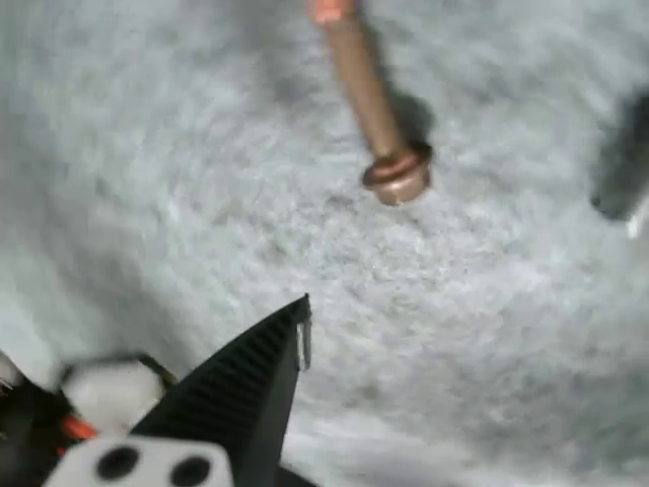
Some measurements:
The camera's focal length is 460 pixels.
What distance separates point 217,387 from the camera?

Its depth is about 3.8 in.

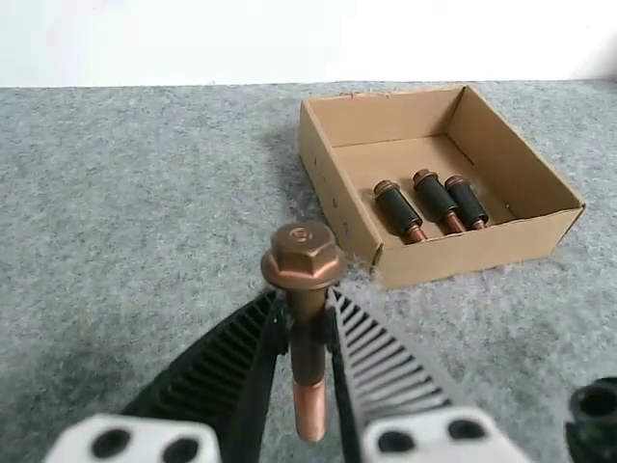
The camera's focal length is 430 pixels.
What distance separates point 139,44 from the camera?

Its depth is about 15.6 in.

